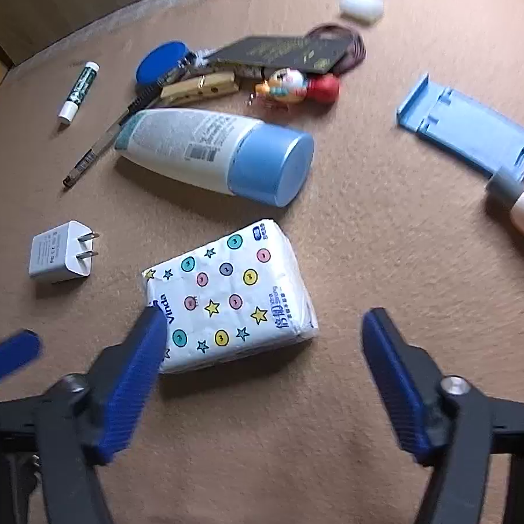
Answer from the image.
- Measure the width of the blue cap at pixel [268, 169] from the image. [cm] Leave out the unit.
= 3.8
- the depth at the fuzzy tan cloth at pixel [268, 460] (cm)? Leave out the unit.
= 14.1
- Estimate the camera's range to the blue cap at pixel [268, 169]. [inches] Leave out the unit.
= 6.6
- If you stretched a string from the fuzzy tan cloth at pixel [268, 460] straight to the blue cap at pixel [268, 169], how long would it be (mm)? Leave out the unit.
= 140
